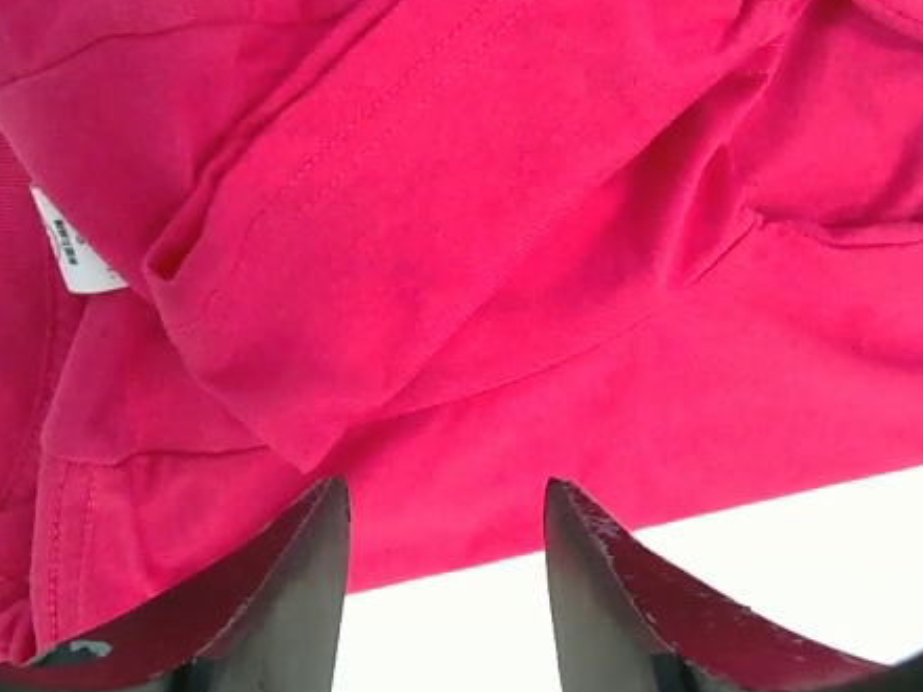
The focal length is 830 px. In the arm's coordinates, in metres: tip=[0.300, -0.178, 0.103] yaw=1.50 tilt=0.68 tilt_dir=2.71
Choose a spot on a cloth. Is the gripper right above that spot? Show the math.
Cloth: at (697, 200)
Going straight down, the gripper lands at: (367, 389)
Error right in the image ≈ 0.096 m
Error up in the image ≈ 0.050 m
Image right, in the arm's axes = (cos(yaw), sin(yaw)) = (cos(1.50), sin(1.50)) = (0.071, 0.997)
Image up, in the arm's axes = (-sin(yaw), cos(yaw)) = (-0.997, 0.071)
Move = error right × image right + error up × image up = 0.096 × (0.071, 0.997) + 0.050 × (-0.997, 0.071) = (-0.043, 0.099) m
Target = tip + move = (0.300, -0.178) + (-0.043, 0.099) = (0.257, -0.079) m
Length of the move = √((-0.043)² + 0.099²) = 0.108 m
Lined up (within 0.02 m)? 0.108 ≥ 0.02, so no
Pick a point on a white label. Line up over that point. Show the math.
White label: at (87, 273)
Going straight down, the gripper lands at: (367, 389)
Error right in the image ≈ -0.069 m
Error up in the image ≈ 0.034 m
Image right, in the arm's axes = (cos(yaw), sin(yaw)) = (cos(1.50), sin(1.50)) = (0.071, 0.997)
Image up, in the arm's axes = (-sin(yaw), cos(yaw)) = (-0.997, 0.071)
Move = error right × image right + error up × image up = -0.069 × (0.071, 0.997) + 0.034 × (-0.997, 0.071) = (-0.039, -0.066) m
Target = tip + move = (0.300, -0.178) + (-0.039, -0.066) = (0.261, -0.244) m
Length of the move = √((-0.039)² + (-0.066)²) = 0.077 m
Lined up before the move (within 0.02 m)? 0.077 ≥ 0.02, so no
